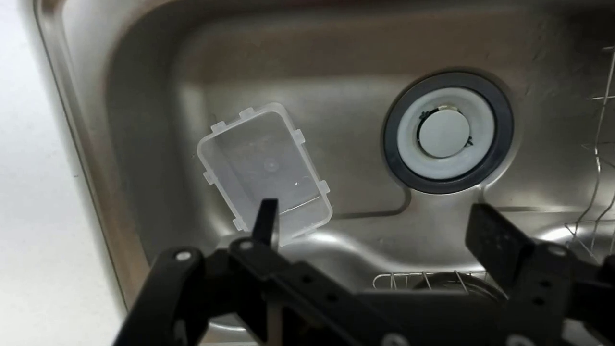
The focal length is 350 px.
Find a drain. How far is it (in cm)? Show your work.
Pixel: (449, 121)
Endpoints: (384, 133), (512, 133)
Span in the image = 512 − 384 = 128 px
Actual span ≈ 19.1 cm
Depth = focal length × actual span / span in the image = 350 × 19.1 / 128 = 52.2 cm
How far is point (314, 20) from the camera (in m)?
0.448
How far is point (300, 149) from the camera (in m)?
0.521
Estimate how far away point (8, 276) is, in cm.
37.5
